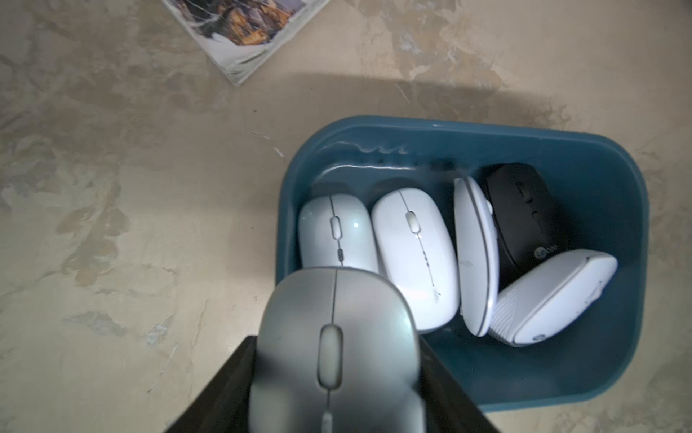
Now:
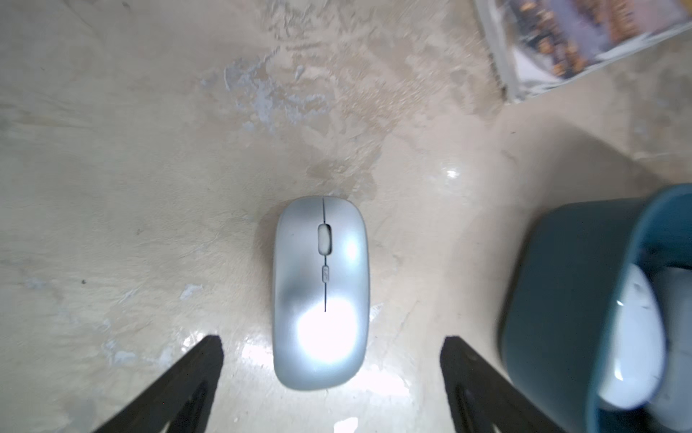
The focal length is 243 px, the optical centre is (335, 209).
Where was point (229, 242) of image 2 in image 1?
[10, 311]
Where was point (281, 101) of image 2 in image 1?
[6, 181]
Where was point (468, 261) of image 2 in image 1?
[249, 248]
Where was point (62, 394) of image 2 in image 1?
out of view
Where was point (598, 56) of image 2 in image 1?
[301, 2]
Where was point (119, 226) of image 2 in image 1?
out of view
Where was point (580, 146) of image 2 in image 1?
[340, 92]
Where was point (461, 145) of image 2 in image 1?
[202, 145]
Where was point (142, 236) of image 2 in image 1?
out of view
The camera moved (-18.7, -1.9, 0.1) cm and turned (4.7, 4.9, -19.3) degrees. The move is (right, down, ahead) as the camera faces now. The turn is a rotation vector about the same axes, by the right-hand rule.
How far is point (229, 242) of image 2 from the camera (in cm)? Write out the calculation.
In image 1: (10, 311)
Lens distortion: small
Corrected for the turn = (10, 311) rotated by (-4.7, -4.9, 19.3) degrees = (-87, 213)
Disparity in x = -87 − 229 = -316 px
Pixels from centre = -87 − 335 = -422 px
Depth = (focal length × move right − pixels from centre × move ahead) ÷ disparity = (243 × (-18.7) − (-422) × 0.1) ÷ (-316) = (-4544.1 − (-42.2)) ÷ (-316) = -4501.9 ÷ (-316) = 14.2 cm
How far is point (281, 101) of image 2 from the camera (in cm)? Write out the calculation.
In image 1: (6, 181)
Lens distortion: small
Corrected for the turn = (6, 181) rotated by (-4.7, -4.9, 19.3) degrees = (-21, 77)
Disparity in x = -21 − 281 = -302 px
Pixels from centre = -21 − 335 = -356 px
Depth = (focal length × move right − pixels from centre × move ahead) ÷ disparity = (243 × (-18.7) − (-356) × 0.1) ÷ (-302) = (-4544.1 − (-35.6)) ÷ (-302) = -4508.5 ÷ (-302) = 14.9 cm
